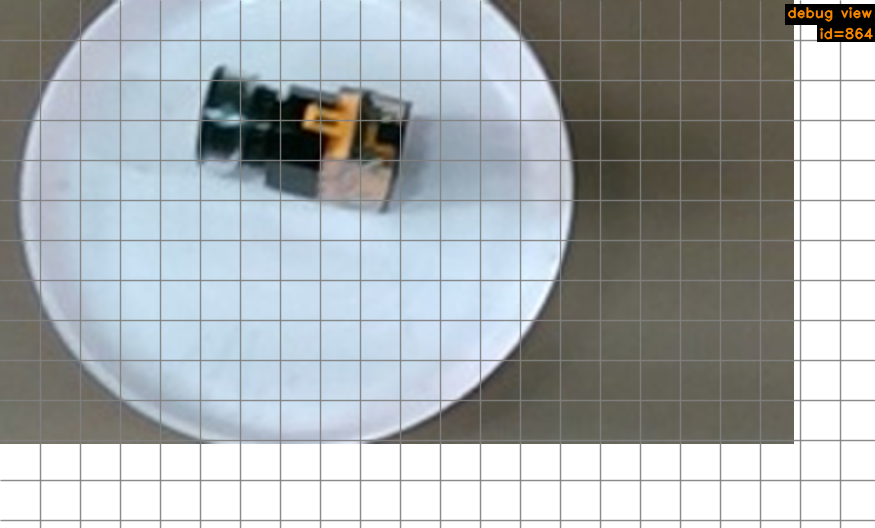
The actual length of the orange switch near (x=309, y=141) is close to 7cm.
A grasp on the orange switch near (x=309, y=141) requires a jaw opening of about 3cm.
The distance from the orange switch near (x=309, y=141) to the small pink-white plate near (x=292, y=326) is 7cm.
